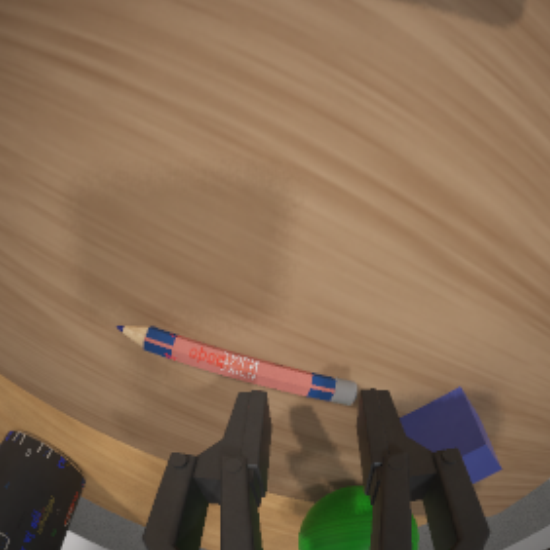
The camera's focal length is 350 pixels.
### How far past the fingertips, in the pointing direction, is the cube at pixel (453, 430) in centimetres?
0.9 centimetres

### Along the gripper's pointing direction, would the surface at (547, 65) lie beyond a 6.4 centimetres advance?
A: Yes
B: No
B: No

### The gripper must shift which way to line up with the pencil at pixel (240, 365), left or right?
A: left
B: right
A: left

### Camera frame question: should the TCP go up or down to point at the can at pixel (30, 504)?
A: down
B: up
A: down

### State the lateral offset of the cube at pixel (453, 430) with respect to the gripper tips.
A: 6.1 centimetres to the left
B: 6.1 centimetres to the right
B: 6.1 centimetres to the right

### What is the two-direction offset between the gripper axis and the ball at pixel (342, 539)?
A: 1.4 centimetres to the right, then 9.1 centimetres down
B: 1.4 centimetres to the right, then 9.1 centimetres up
A: 1.4 centimetres to the right, then 9.1 centimetres down

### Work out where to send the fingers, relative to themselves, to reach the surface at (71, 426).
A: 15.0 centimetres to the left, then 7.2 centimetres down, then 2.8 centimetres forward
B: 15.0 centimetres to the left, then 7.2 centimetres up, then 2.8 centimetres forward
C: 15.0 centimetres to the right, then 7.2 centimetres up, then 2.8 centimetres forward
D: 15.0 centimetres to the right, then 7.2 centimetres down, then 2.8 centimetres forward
A: 15.0 centimetres to the left, then 7.2 centimetres down, then 2.8 centimetres forward

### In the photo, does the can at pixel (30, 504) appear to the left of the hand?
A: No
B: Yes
B: Yes

